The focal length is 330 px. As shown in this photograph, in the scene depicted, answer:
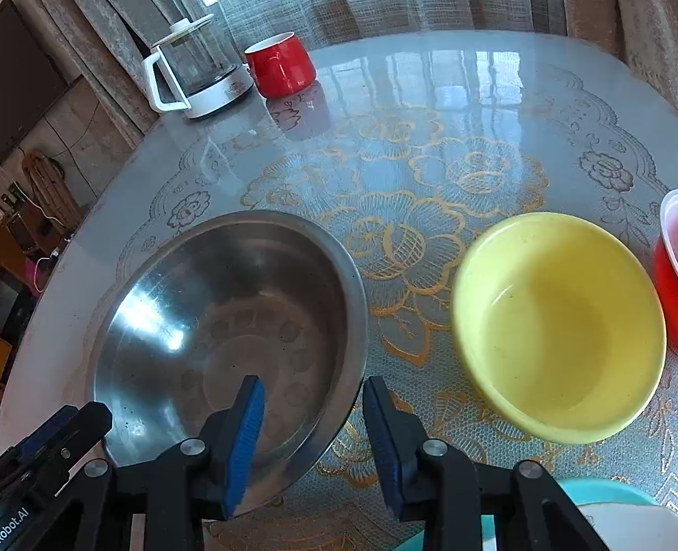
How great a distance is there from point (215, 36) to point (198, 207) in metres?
0.337

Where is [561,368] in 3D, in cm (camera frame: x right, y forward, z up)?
(12.0, 14.2, -4.6)

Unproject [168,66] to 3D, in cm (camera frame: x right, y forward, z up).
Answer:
(-25.7, 39.2, 33.6)

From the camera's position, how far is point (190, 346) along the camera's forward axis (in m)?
0.205

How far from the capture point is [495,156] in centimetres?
24.8

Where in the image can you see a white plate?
[642, 544]

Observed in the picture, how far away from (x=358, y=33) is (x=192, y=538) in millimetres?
1014

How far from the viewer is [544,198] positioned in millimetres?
210

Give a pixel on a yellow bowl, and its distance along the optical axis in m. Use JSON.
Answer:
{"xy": [561, 324], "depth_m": 0.154}

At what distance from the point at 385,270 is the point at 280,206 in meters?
0.118

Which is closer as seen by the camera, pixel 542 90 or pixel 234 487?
pixel 234 487

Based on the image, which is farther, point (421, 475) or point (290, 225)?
point (290, 225)

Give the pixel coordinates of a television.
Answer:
[6,83]

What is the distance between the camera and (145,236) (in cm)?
32.2

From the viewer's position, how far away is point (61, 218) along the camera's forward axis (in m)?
1.362

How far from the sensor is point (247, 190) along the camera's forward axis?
0.309 meters

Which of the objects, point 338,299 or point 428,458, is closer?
point 428,458

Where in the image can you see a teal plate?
[604, 488]

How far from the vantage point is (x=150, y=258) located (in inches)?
7.79

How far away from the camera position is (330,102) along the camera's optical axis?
1.249ft

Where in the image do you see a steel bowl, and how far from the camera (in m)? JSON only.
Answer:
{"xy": [234, 324], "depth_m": 0.211}

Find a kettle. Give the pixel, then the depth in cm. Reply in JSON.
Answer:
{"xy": [197, 72], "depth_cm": 43.3}

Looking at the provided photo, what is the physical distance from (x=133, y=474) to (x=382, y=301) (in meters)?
0.161
